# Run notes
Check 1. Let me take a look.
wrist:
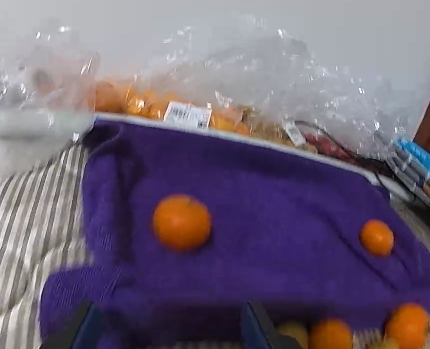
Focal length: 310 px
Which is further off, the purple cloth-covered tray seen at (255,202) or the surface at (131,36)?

The surface at (131,36)

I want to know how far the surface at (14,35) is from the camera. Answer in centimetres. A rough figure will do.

35 centimeters

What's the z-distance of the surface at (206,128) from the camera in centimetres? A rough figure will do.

38 centimeters

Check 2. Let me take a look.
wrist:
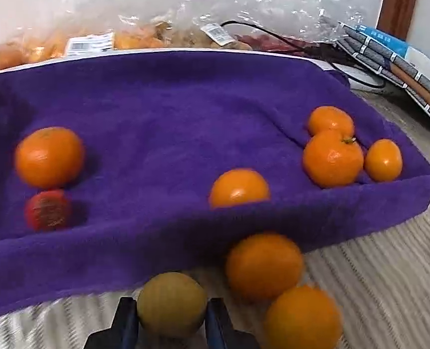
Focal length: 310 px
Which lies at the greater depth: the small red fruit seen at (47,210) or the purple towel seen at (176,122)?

The purple towel

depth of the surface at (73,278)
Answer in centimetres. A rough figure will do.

12 centimeters

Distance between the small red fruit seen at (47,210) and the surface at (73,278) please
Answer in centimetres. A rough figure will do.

4 centimeters

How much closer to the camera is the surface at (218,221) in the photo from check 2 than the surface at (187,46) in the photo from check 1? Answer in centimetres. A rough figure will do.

30 centimeters

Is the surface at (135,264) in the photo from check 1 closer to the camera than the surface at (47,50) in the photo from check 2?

Yes

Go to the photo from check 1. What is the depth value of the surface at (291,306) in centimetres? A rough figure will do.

16 centimeters

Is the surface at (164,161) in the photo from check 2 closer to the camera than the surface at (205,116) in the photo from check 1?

Yes

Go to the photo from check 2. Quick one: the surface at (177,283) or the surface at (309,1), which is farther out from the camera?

The surface at (309,1)

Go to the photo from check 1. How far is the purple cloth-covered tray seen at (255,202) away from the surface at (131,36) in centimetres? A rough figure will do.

30 centimeters

